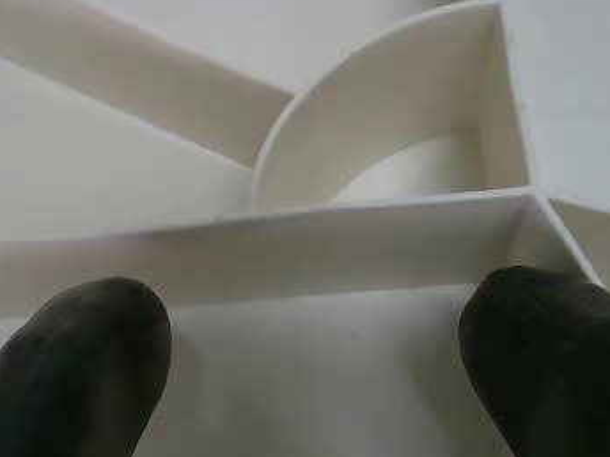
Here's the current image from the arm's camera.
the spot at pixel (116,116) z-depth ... 14.1 centimetres
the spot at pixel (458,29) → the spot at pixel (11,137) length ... 8.8 centimetres
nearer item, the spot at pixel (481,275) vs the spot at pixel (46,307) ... the spot at pixel (46,307)
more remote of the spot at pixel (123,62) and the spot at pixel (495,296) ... the spot at pixel (123,62)
